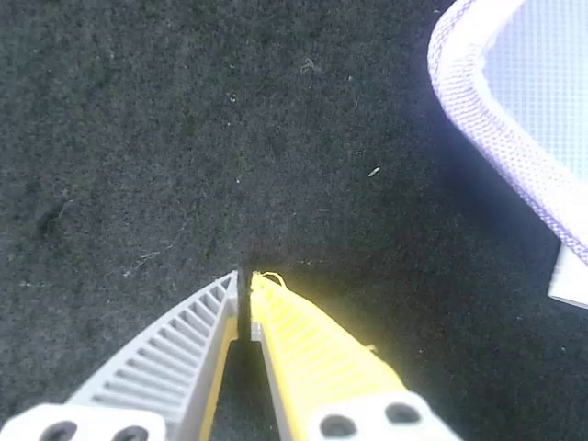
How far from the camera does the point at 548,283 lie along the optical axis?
0.466ft

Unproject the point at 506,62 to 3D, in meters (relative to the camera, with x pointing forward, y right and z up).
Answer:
(0.143, 0.076, 0.052)

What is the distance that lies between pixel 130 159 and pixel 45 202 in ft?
0.103

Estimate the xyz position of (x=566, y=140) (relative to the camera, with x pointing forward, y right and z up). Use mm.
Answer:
(142, 96, 25)

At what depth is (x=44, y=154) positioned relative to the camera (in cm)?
14.2

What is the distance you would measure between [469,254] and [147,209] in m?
0.110

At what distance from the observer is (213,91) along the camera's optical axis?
144 mm

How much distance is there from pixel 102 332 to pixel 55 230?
0.124 ft

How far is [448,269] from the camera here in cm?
13.9

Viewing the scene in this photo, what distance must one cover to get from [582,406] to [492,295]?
0.155ft

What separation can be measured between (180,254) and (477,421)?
4.40 inches

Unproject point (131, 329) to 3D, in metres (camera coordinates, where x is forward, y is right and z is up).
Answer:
(0.141, -0.051, -0.038)

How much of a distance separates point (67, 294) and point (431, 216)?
0.124 meters

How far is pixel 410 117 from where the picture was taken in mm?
142

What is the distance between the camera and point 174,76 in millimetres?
144

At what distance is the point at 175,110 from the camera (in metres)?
0.144

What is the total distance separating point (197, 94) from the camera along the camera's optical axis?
0.472 feet

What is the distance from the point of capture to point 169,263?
14.2 centimetres
